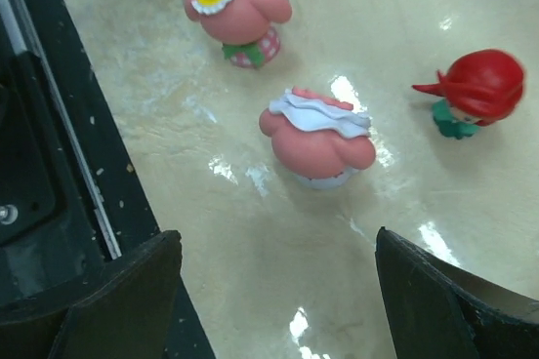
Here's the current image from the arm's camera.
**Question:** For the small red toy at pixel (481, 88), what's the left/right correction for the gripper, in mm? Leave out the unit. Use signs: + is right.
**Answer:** 86

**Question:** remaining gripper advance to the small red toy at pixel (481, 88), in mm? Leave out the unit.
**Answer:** 55

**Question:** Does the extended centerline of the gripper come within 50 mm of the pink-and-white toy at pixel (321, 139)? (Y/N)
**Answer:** Y.

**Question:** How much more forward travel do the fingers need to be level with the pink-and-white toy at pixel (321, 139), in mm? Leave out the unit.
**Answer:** 42

